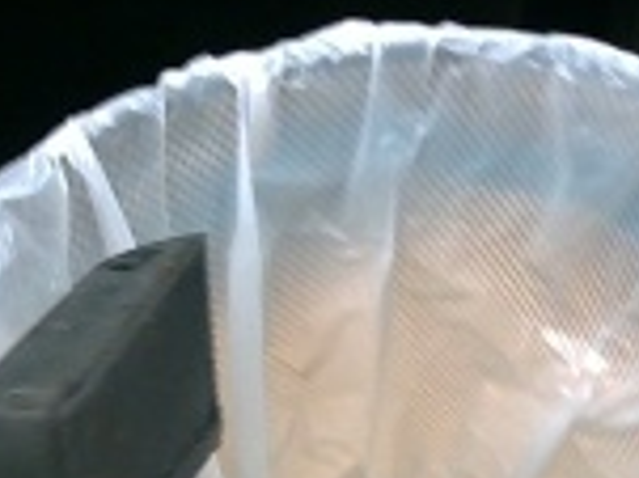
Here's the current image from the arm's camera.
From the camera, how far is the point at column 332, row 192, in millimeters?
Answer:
293 mm
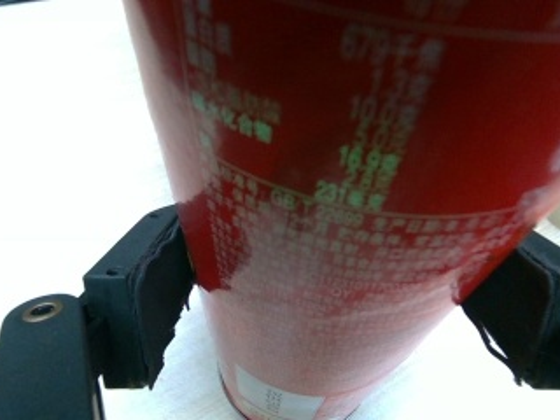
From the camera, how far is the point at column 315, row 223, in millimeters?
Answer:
49 mm
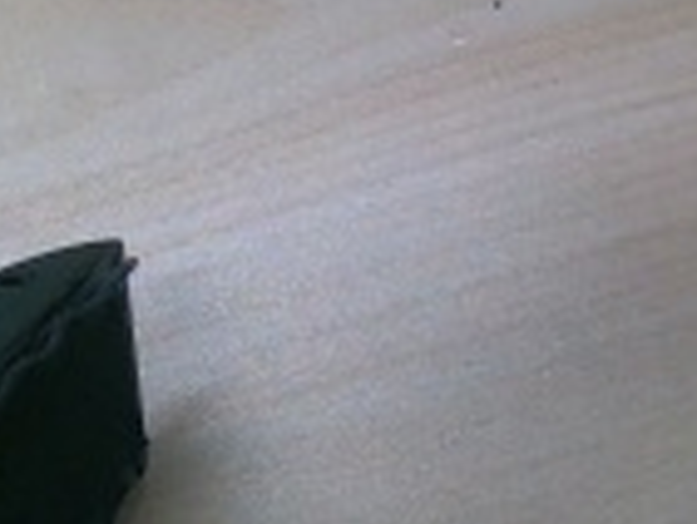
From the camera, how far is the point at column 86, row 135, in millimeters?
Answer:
130 mm
